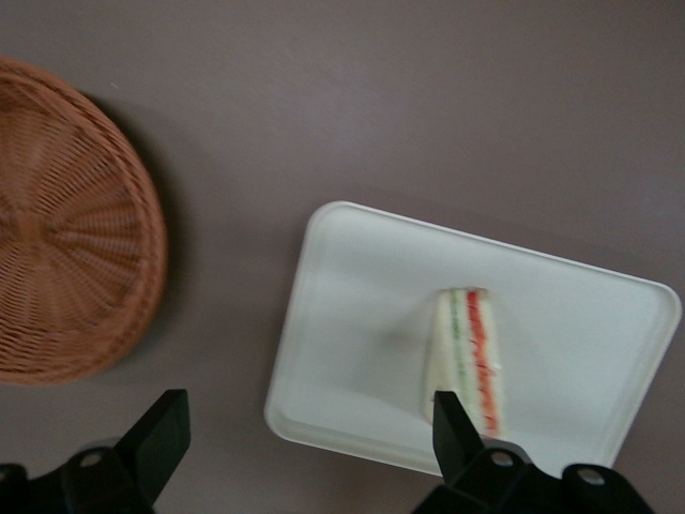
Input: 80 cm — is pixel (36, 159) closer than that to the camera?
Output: Yes
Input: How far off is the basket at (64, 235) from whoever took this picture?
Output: Looks like 40.4 cm.
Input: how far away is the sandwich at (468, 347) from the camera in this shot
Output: Estimated at 37.8 cm.
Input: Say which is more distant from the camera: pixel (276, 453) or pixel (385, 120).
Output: Pixel (276, 453) is more distant.
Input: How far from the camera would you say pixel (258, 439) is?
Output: 46.2 cm or so.
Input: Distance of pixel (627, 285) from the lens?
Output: Approximately 41.0 cm.
